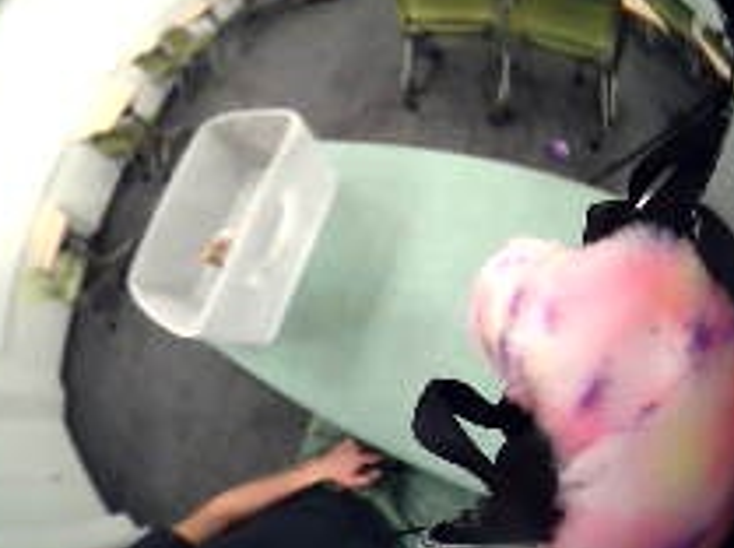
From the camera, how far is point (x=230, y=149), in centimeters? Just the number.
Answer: 42.8
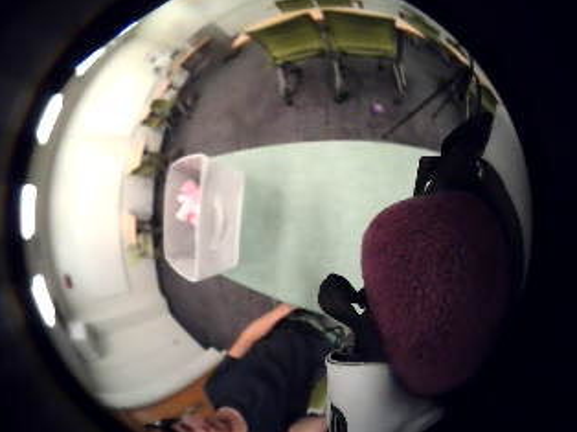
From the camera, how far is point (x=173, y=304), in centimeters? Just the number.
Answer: 178.0
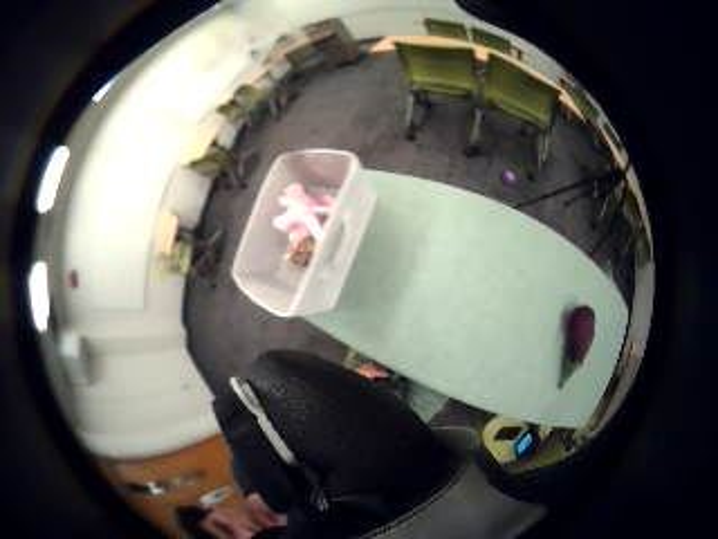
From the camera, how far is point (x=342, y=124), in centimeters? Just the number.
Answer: 153.6
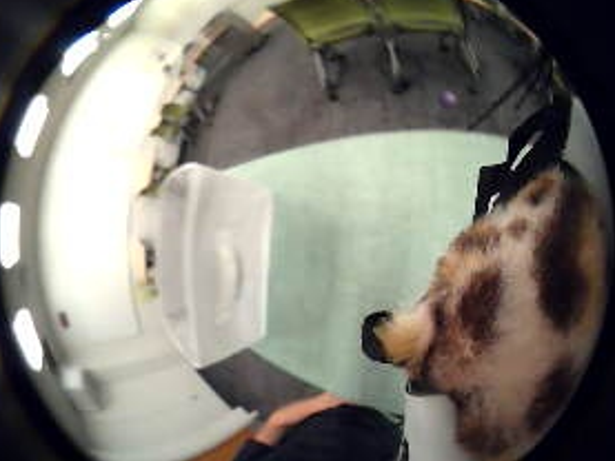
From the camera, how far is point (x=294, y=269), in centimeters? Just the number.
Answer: 32.5
